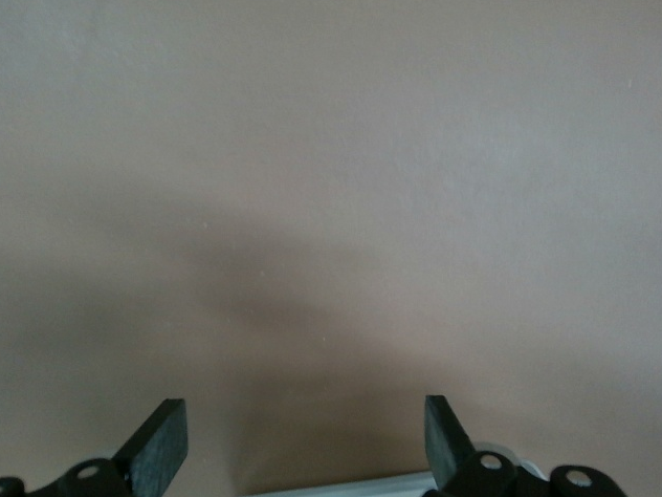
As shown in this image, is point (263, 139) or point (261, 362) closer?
point (263, 139)

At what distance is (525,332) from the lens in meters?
0.347

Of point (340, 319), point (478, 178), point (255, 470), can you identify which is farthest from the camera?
point (255, 470)

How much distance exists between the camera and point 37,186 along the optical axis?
0.350 m

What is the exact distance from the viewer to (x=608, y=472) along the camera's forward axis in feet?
1.180

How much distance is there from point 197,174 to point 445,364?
0.269 meters

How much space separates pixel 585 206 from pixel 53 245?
45.5cm

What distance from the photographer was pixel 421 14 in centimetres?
31.6

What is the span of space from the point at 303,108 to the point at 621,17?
0.254m

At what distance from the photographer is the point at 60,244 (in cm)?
35.6

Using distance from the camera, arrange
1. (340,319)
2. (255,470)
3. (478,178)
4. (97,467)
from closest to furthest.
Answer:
(97,467) → (478,178) → (340,319) → (255,470)

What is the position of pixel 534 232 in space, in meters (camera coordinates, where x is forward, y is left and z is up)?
(0.335, -0.169, 0.014)

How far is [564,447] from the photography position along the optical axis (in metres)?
0.358

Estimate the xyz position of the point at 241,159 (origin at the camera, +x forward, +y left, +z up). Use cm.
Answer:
(33.8, 7.4, 7.4)

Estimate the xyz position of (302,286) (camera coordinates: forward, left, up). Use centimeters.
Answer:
(35.1, 2.5, -3.3)

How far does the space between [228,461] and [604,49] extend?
47.5 centimetres

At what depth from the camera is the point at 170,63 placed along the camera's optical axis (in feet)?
1.083

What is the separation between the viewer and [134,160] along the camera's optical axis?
34.3cm

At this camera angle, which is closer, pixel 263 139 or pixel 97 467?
pixel 97 467

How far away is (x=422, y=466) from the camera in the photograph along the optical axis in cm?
36.9

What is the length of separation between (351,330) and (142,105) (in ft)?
0.847

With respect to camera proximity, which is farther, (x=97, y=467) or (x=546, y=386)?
(x=546, y=386)

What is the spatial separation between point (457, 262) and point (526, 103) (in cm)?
13.8
